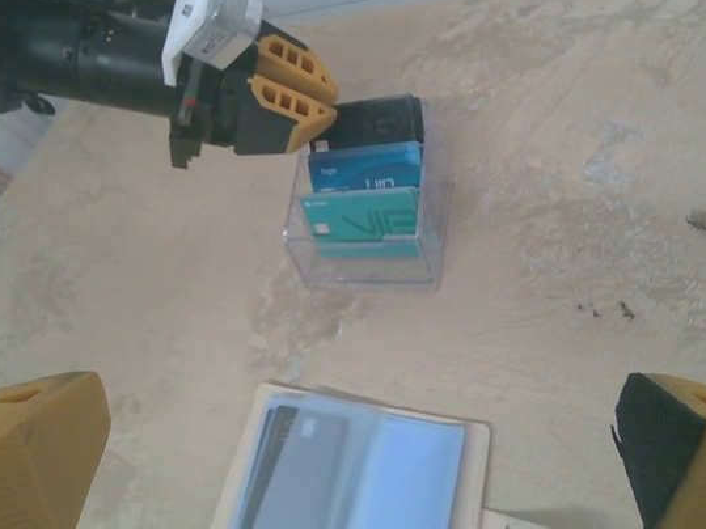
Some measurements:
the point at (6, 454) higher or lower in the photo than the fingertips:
lower
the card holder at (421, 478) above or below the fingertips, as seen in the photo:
below
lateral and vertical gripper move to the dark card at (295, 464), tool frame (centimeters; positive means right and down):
[-4, 21]
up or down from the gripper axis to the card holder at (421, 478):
down
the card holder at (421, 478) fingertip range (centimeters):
23
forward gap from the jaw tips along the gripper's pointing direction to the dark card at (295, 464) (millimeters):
145
